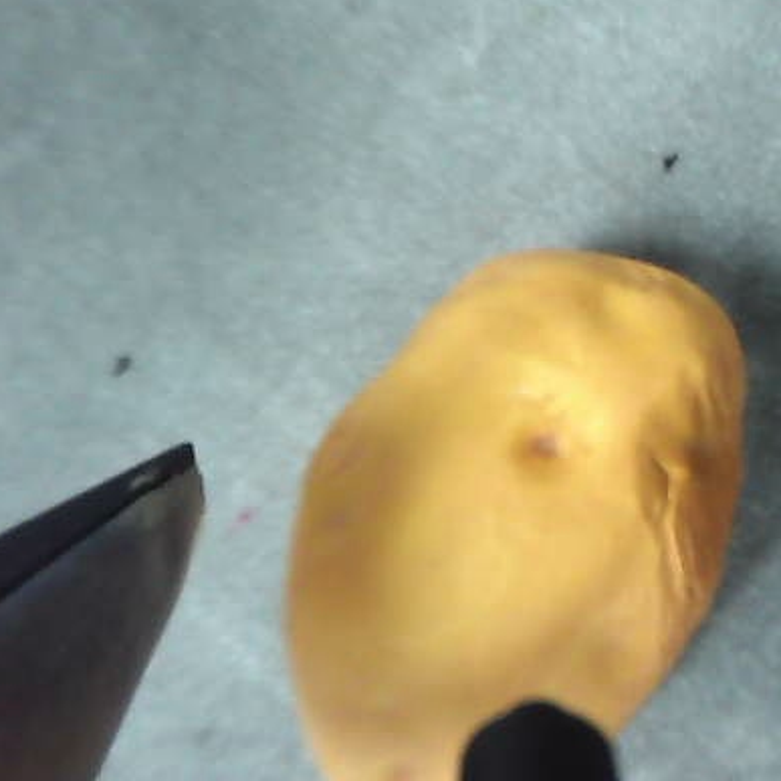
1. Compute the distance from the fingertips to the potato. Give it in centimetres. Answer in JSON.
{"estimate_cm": 1.7}
